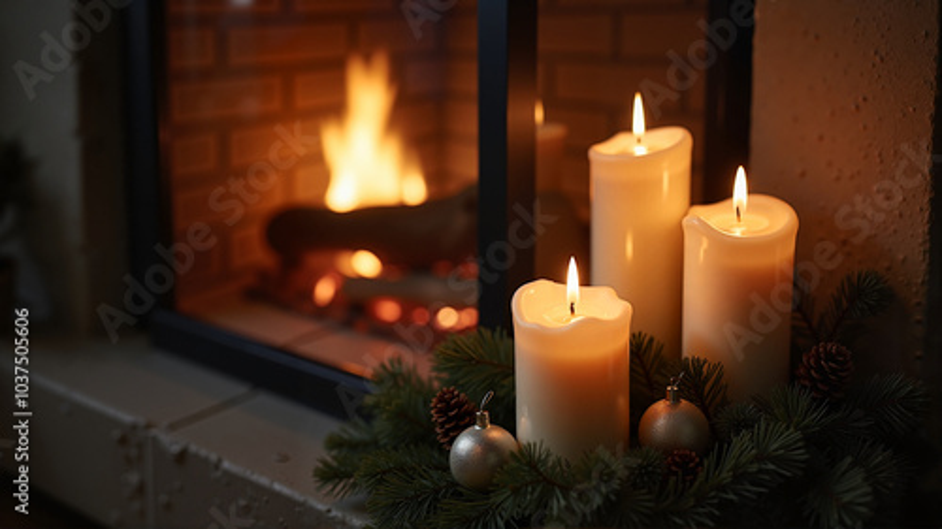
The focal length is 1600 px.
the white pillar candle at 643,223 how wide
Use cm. It measures about 6.4 cm.
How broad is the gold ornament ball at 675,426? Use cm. Roughly 4.5 cm.
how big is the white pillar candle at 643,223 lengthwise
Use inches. It's 7.3 in long.
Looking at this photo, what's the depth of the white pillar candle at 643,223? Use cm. About 112.2 cm.
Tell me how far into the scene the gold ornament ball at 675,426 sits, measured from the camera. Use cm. I'd estimate 104.0 cm.
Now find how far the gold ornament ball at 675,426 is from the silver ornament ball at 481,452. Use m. About 0.128 m, straight-line.
